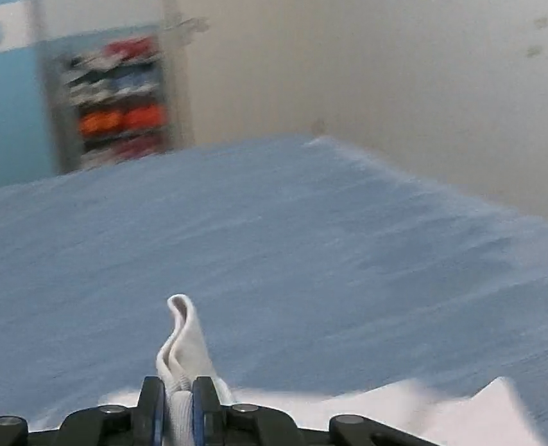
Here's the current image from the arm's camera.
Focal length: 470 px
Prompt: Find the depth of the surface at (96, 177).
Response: It's roughly 99.1 centimetres from the lens.

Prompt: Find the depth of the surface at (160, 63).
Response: It's roughly 212.2 centimetres from the lens.

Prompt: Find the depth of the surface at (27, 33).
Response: It's roughly 160.3 centimetres from the lens.

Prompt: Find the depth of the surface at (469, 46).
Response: It's roughly 139.8 centimetres from the lens.

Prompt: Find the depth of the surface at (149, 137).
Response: It's roughly 218.2 centimetres from the lens.

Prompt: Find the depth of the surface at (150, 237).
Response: It's roughly 65.4 centimetres from the lens.

